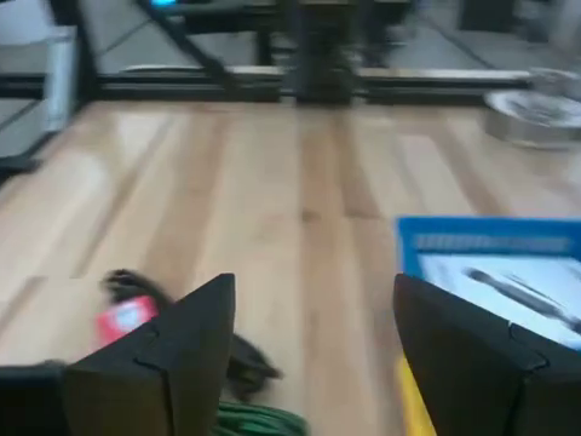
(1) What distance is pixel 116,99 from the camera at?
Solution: 62 centimetres
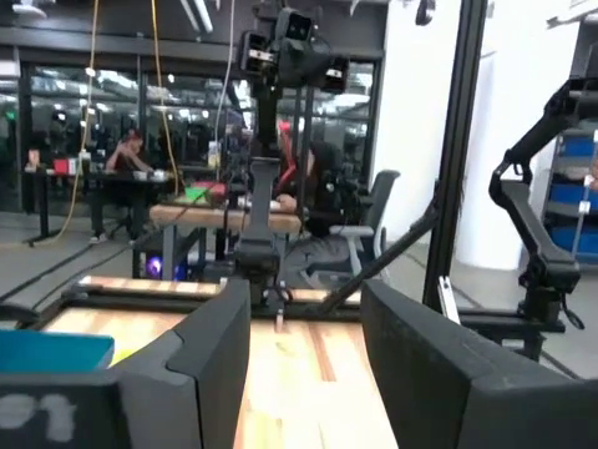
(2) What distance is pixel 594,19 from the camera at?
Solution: 449 centimetres
